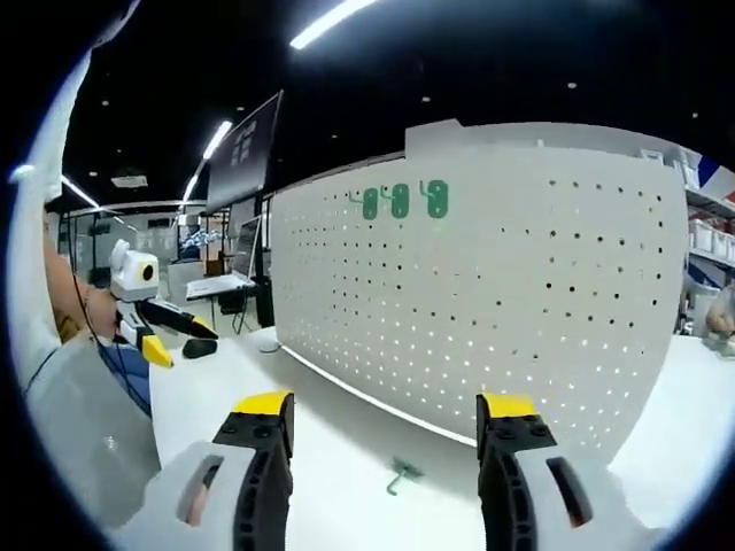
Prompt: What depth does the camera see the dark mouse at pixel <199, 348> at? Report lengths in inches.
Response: 17.5 inches

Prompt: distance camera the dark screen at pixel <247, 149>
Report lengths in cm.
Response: 66.1 centimetres

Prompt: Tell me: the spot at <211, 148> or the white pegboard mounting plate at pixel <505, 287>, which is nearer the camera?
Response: the white pegboard mounting plate at pixel <505, 287>

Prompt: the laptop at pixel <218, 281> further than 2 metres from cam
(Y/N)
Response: N

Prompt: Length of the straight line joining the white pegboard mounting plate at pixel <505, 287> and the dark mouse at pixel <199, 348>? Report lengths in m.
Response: 0.623 metres

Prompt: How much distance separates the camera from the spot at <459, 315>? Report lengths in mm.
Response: 264 millimetres

